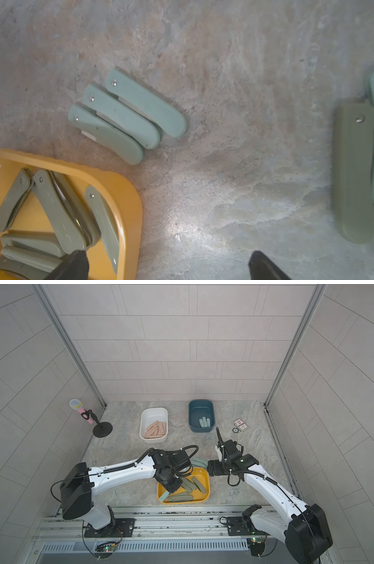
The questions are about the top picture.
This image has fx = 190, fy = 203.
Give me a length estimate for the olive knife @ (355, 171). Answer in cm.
10.0 cm or so.
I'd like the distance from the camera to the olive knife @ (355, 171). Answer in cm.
I'd estimate 14.0 cm.
